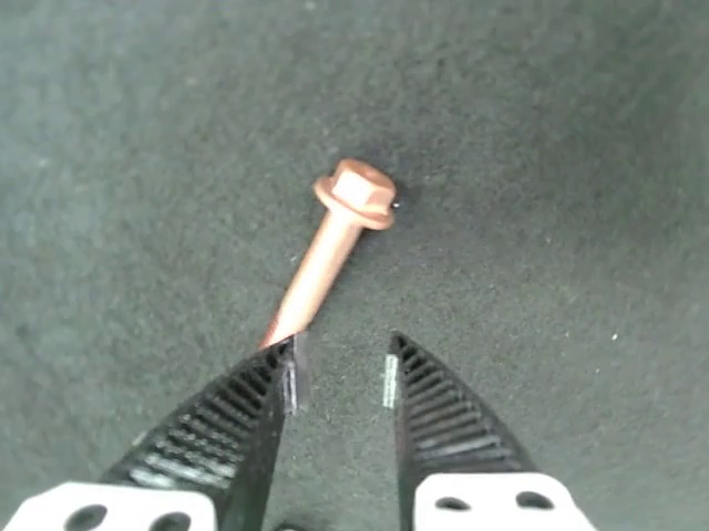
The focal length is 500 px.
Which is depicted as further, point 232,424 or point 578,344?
point 578,344

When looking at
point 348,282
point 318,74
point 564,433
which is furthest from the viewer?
point 564,433

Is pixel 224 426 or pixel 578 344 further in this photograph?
pixel 578 344

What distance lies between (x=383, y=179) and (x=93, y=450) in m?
0.135

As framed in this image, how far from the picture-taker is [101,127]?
0.120m

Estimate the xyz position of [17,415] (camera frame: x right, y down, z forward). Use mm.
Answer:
(-105, 50, 161)

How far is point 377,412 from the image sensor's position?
0.563ft

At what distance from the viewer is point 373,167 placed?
0.129m

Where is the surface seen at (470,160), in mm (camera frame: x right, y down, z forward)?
(32, -25, 129)

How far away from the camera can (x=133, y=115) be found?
0.118 metres

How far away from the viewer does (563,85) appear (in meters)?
0.122

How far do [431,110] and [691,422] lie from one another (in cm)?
16.1

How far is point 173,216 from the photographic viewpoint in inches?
5.16

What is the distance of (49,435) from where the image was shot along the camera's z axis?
0.166 metres

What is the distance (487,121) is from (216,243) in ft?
0.253

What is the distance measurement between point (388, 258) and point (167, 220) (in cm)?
6.0

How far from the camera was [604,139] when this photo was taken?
13.0 cm

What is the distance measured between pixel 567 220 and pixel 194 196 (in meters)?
0.101

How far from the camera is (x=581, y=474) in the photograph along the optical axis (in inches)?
7.81

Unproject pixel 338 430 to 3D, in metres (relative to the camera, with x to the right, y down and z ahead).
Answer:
(-0.002, 0.059, 0.174)

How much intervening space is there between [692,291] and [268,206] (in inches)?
5.18

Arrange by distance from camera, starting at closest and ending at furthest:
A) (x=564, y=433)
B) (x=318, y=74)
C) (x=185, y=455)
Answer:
(x=185, y=455)
(x=318, y=74)
(x=564, y=433)

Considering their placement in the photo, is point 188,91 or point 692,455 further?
point 692,455
